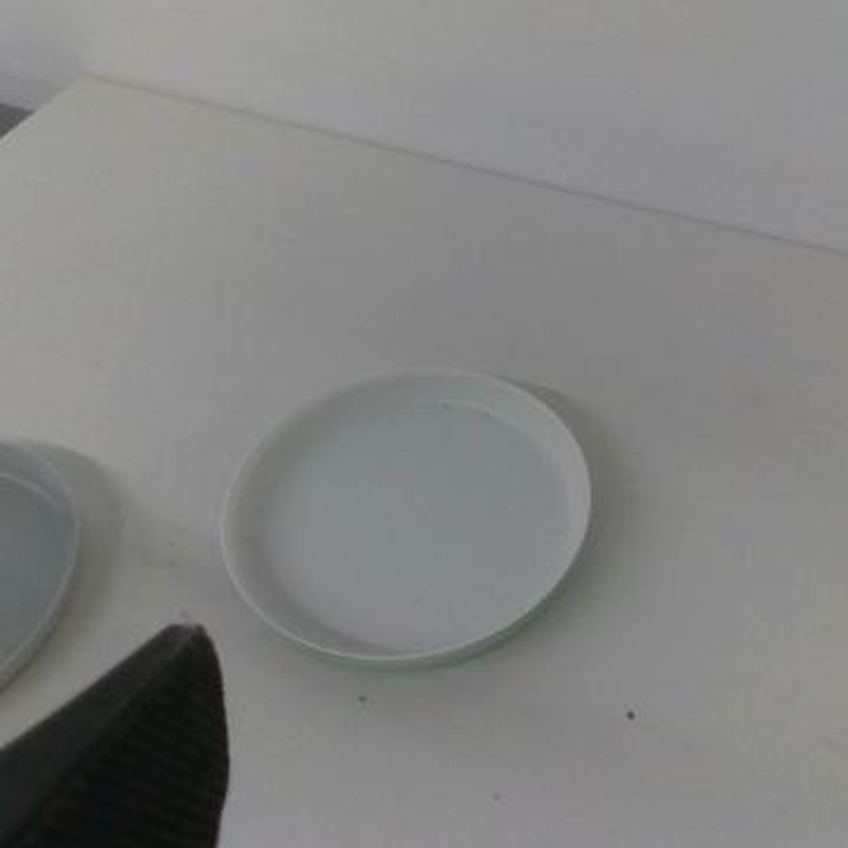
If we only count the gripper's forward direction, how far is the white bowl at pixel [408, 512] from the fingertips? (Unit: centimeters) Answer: approx. 40.6 cm
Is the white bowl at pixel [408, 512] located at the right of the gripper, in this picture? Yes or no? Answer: no
